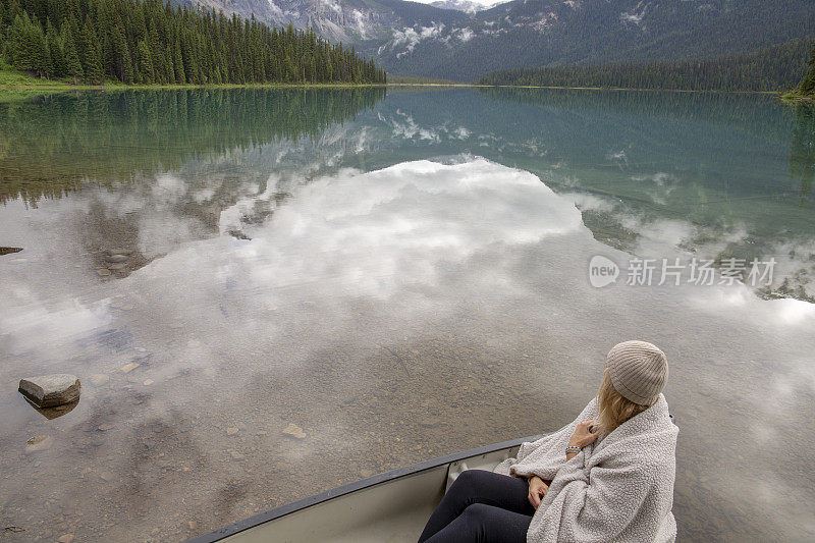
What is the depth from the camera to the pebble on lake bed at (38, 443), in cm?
481.6
